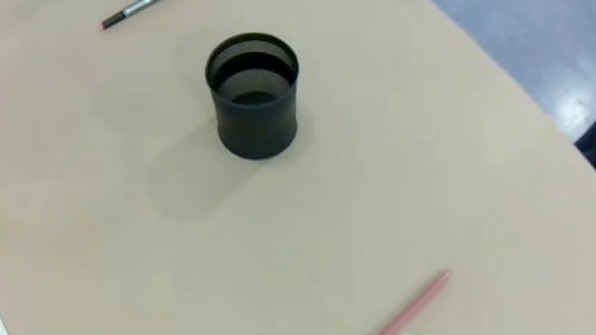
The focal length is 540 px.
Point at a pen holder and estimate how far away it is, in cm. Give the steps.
Location: (253, 67)
Edge pixels: (251, 33), (251, 158)
Size in the image = 158 − 33 = 125 px
Real size ≈ 12.2 cm
Depth = focal length × real size / size in the image = 540 × 12.2 / 125 = 52.7 cm
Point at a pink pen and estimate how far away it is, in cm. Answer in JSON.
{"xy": [425, 298], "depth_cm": 46.5}
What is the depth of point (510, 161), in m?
0.52
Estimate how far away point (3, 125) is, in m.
0.58
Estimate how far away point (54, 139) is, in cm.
56.5
